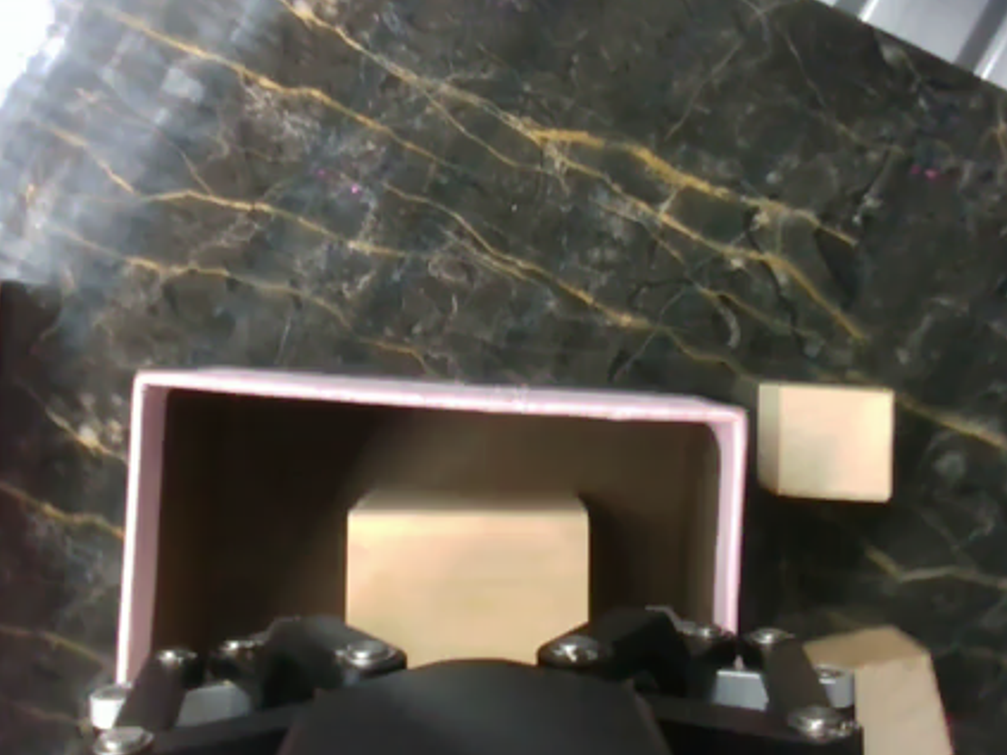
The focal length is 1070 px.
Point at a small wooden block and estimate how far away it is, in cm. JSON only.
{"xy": [465, 563], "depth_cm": 26.3}
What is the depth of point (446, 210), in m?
0.33
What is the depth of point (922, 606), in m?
0.32
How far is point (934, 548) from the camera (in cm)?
32.2
